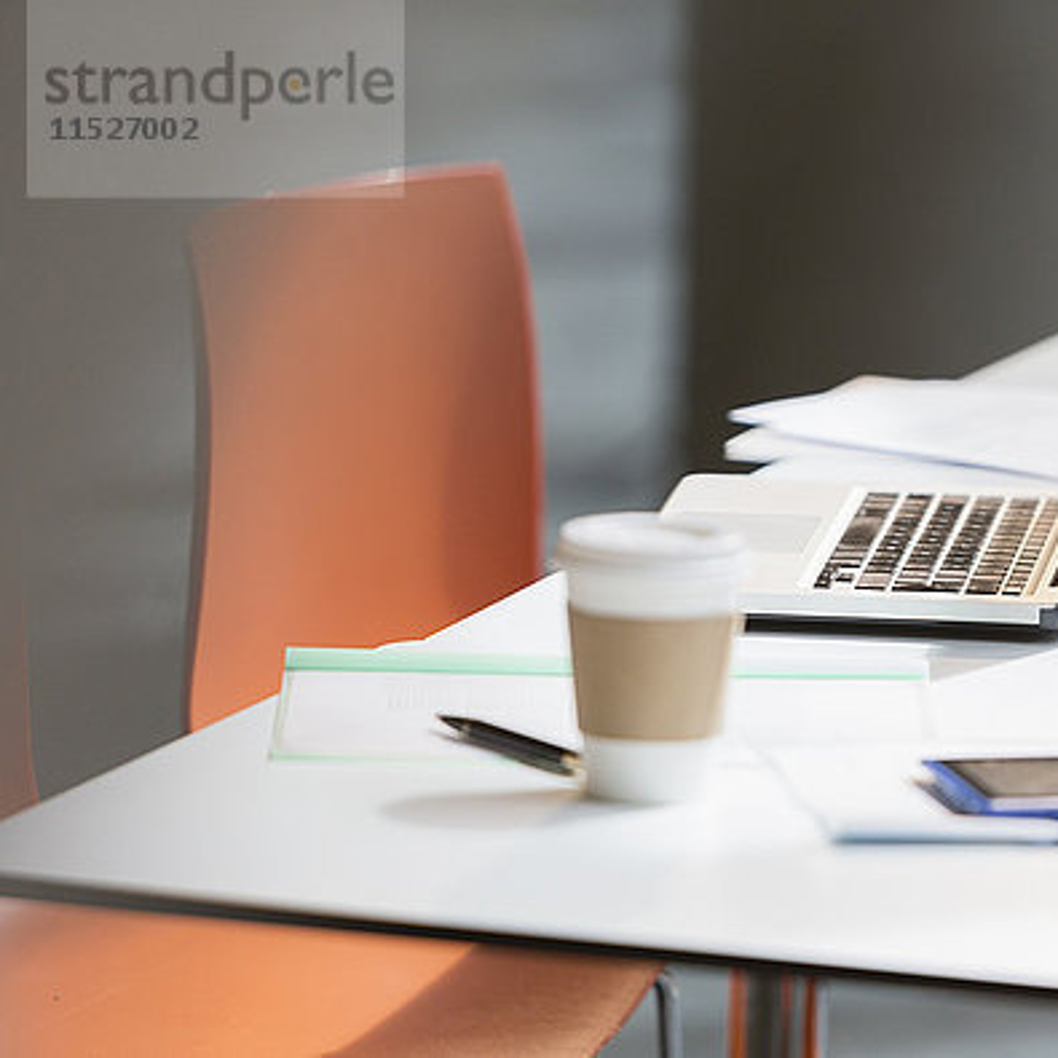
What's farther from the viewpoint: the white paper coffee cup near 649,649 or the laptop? laptop
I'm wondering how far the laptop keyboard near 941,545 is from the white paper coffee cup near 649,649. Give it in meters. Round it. 0.5
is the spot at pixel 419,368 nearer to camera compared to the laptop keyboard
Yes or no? no
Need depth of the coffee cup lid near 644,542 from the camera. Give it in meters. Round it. 1.7
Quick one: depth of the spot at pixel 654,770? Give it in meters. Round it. 1.7
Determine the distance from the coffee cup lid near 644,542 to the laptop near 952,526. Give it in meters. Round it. 0.5
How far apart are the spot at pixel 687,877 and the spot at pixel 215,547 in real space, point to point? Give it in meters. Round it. 0.9
